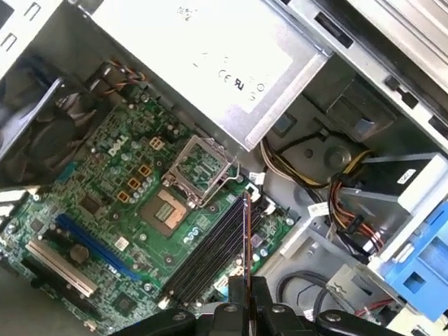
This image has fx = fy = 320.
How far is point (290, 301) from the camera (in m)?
0.37
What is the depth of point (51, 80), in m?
0.21
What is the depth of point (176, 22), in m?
0.20
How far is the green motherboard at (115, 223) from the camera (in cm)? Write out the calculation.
Physical span ~ 24.0 cm
Edges: (57, 299), (189, 129)
Apparent span = sqrt((189 - 57)**2 + (299 - 129)**2) = 215 px
Distance from the camera = focal length * physical span / apparent span = 320 * 24.0 / 215 = 35.7 cm
